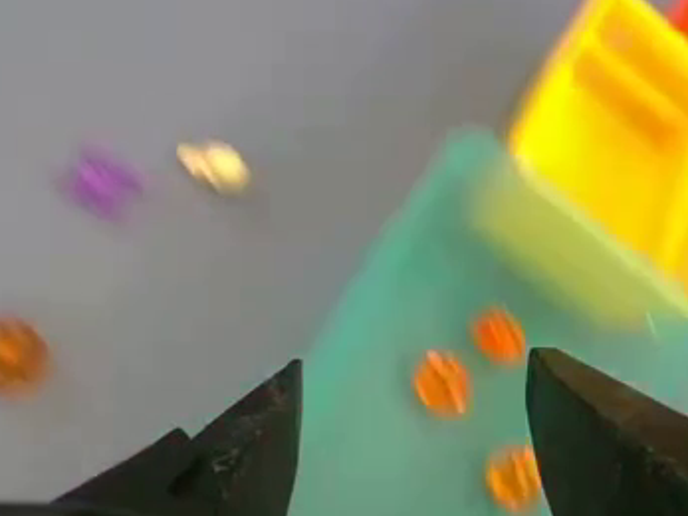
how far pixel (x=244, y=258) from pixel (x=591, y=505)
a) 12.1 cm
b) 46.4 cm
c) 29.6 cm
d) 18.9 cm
d) 18.9 cm
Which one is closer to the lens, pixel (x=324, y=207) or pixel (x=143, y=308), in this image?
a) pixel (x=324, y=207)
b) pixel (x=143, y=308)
b) pixel (x=143, y=308)
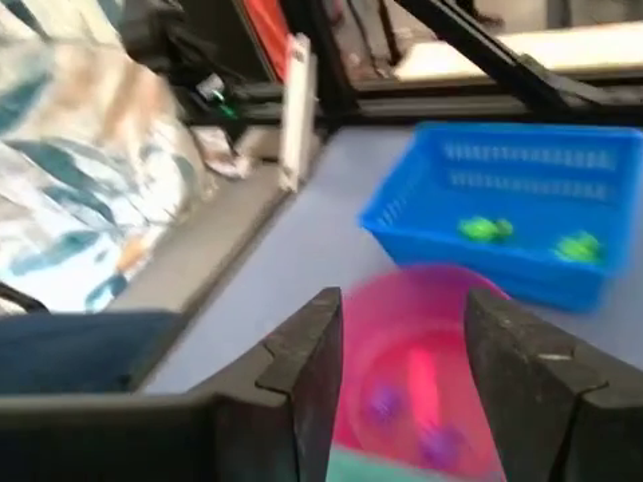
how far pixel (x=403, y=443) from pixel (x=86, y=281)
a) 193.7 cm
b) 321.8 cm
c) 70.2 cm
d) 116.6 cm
a) 193.7 cm
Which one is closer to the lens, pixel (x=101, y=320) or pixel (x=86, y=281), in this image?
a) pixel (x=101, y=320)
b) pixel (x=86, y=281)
a) pixel (x=101, y=320)
